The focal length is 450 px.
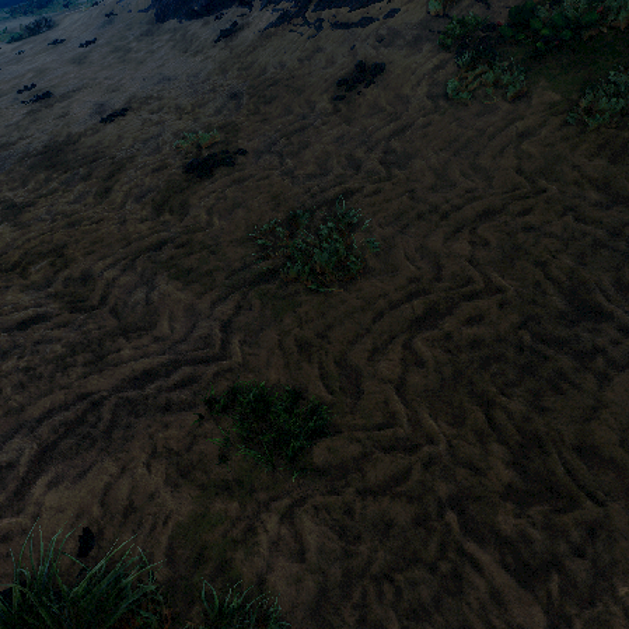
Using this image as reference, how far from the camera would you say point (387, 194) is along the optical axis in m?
4.51

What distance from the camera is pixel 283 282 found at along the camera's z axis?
3.71 m

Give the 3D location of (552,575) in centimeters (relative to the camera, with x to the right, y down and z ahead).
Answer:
(96, 106, 186)

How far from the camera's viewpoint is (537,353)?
9.30 feet

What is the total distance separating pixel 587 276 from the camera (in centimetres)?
324

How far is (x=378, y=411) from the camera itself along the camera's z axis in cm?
260

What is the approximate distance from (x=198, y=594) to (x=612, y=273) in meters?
3.27

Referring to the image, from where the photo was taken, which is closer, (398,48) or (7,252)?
(7,252)

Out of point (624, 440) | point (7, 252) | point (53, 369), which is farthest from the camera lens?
point (7, 252)

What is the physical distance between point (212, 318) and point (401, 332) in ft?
4.68

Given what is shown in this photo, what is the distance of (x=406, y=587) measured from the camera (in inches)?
70.8

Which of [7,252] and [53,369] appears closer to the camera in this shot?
[53,369]

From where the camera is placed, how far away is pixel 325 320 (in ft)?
10.9

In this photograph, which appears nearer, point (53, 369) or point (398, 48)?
point (53, 369)

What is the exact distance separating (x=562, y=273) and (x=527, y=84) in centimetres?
304

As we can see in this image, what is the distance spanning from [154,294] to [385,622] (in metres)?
2.93

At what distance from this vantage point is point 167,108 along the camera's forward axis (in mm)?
7869

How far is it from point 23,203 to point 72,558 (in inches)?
219

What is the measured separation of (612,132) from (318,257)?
3.07m

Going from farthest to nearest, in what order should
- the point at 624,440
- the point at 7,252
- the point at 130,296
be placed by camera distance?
the point at 7,252 → the point at 130,296 → the point at 624,440

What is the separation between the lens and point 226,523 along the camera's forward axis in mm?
2002

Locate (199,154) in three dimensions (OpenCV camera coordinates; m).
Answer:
(-1.58, -2.19, 6.09)

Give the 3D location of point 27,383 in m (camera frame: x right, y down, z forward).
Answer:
(-1.89, 0.45, 2.86)
